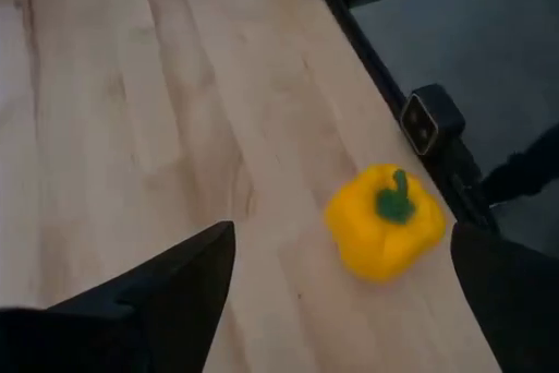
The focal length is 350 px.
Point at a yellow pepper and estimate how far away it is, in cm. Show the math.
Position in the image: (384, 216)
Opposite edges: (341, 254), (423, 189)
Size in pixels = √((423 - 341)² + (254 - 189)²) = 105 px
Actual size ≈ 6.9 cm
Depth = focal length · actual size / size in pixels = 350 · 6.9 / 105 = 23.0 cm
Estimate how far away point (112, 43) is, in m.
0.402
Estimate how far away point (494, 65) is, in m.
0.376
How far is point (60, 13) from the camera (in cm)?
42.7
